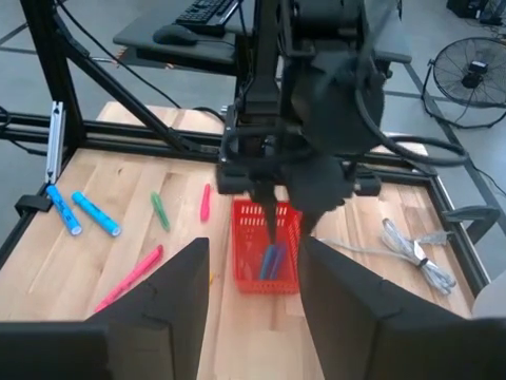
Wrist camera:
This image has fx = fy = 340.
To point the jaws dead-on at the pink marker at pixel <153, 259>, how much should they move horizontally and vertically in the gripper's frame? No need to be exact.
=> 12 cm left / 23 cm down
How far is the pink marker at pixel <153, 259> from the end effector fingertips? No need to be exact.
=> approx. 45 cm
